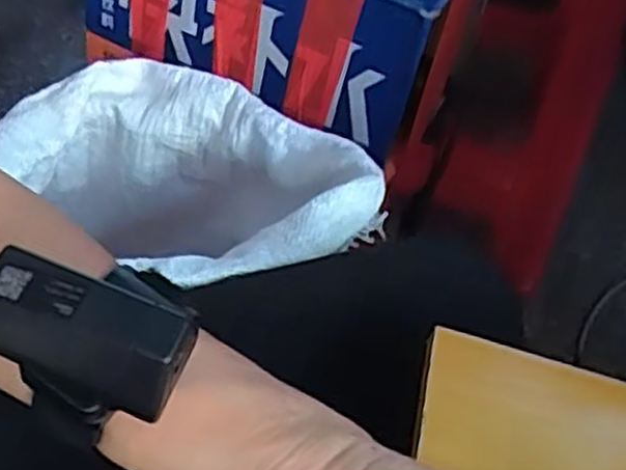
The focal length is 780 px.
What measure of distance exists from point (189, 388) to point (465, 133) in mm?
808

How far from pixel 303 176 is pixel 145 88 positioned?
0.149 metres

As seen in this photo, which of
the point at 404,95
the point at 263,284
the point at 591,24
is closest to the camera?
the point at 263,284

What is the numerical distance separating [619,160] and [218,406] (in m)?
1.023

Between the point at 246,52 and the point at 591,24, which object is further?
the point at 591,24

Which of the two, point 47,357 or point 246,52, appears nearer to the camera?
point 47,357

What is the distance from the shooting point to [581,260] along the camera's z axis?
3.681 feet

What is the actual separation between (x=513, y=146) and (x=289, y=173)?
0.510 metres

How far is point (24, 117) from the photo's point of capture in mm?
564

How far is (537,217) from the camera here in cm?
106.7

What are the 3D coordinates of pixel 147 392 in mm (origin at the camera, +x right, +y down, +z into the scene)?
(-50, 48, 232)

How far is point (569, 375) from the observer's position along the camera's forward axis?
360 millimetres

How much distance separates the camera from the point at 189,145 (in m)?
0.610

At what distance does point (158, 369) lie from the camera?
0.227 meters

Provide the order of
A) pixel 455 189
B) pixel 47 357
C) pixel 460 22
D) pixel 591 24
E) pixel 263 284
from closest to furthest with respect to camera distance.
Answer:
pixel 47 357 < pixel 263 284 < pixel 460 22 < pixel 591 24 < pixel 455 189

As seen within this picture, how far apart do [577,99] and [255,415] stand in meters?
0.816

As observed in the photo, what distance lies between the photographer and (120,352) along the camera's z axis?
226 mm

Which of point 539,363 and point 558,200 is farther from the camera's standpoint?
point 558,200

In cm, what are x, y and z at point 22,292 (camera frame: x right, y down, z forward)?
(-9.0, 1.8, 23.4)

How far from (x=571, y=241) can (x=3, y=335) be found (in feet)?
3.188

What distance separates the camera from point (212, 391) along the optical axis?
0.267 m

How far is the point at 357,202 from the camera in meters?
0.480

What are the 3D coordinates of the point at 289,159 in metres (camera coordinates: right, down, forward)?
(-0.018, -0.056, 0.571)
